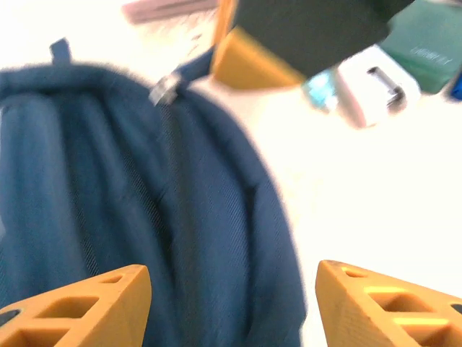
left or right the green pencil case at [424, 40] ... right
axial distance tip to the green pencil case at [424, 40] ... 18.2 centimetres
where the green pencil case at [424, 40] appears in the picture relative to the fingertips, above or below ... above
